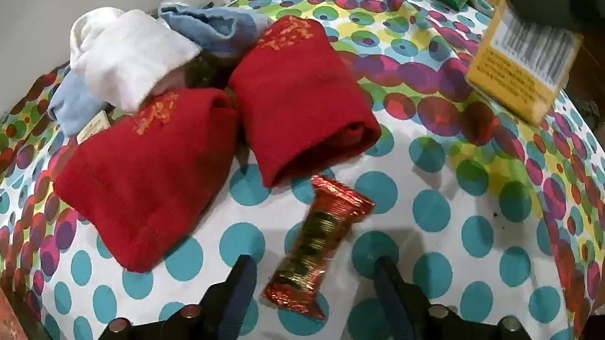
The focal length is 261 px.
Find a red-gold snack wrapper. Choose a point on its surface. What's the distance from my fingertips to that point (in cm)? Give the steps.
Where the fingertips would meet: pixel (313, 256), depth ≈ 13.1 cm
Red-gold snack wrapper: pixel (319, 248), depth ≈ 11.5 cm
Forward = object depth - fingertip depth = 11.5 - 13.1 = -1.6 cm
Right of the fingertips ≈ 0.3 cm
Down from the fingertips ≈ -0.8 cm
Distance = sqrt(forward^2 + right^2 + down^2) = sqrt((-1.6)^2 + 0.3^2 + (-0.8)^2) = 1.8 cm
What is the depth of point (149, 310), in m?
0.109
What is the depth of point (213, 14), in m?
0.112
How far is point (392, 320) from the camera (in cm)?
8.7
